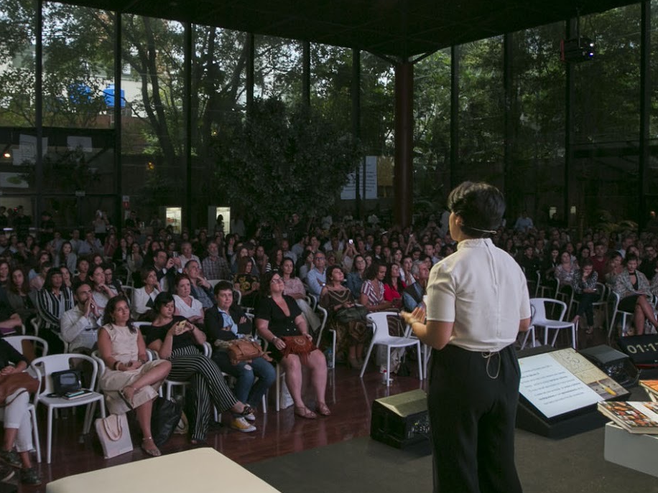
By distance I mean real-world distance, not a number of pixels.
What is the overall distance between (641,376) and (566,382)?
161cm

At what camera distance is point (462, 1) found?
11852 mm

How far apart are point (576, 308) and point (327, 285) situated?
396 centimetres

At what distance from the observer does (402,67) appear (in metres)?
14.9

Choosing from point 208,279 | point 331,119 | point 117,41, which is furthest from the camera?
point 331,119

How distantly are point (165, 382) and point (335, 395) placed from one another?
1.68 m

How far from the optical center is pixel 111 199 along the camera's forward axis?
39.9ft

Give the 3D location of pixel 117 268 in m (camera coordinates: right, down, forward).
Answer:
(-2.90, 0.29, 8.81)

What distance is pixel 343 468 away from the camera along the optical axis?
144 inches

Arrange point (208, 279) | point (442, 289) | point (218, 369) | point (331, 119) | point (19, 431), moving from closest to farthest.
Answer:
point (442, 289)
point (19, 431)
point (218, 369)
point (208, 279)
point (331, 119)

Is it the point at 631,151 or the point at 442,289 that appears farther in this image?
the point at 631,151

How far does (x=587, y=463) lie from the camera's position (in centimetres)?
378

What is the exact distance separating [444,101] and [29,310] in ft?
37.7

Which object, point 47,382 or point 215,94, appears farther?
point 215,94

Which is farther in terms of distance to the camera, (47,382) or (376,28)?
(376,28)

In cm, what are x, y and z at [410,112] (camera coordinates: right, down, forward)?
(177, -300, 1475)

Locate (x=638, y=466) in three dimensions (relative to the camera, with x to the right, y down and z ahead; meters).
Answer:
(1.00, 0.72, 2.27)

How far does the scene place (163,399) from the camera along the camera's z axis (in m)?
4.49

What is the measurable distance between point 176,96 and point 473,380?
456 inches

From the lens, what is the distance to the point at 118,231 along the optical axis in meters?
12.0

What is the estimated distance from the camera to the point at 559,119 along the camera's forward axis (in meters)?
14.1

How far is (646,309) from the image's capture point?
309 inches

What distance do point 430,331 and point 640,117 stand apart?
12.3m
